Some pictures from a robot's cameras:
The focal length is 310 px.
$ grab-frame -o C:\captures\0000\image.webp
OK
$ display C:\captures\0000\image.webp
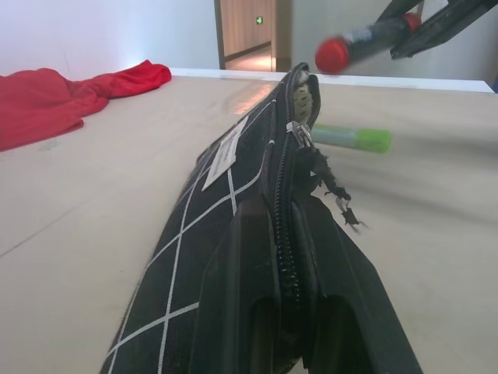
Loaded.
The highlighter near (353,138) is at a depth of 13.2 in.
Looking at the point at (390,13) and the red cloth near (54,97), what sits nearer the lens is the point at (390,13).
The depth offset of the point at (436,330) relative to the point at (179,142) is -9.2 in.
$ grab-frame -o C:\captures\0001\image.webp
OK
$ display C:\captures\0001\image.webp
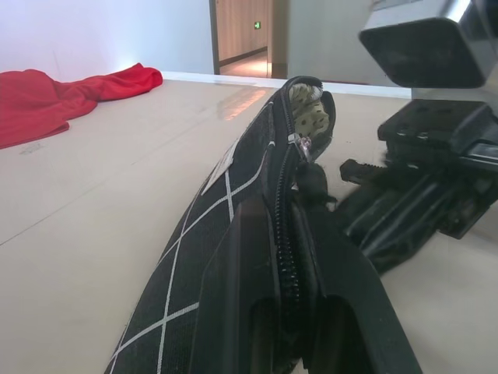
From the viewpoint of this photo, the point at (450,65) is 4.6 in away.
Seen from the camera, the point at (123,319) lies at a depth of 6.6 in.
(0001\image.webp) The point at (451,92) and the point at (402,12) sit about 2.1 in from each other.
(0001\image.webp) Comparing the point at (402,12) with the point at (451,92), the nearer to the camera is the point at (402,12).
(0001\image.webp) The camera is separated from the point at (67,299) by 7.0 in.
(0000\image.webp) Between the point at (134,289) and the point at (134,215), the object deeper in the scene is the point at (134,215).
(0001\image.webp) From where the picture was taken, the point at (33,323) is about 6.5 in away.
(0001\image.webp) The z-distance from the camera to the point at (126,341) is 4.5 in.
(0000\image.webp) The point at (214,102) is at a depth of 20.9 in.
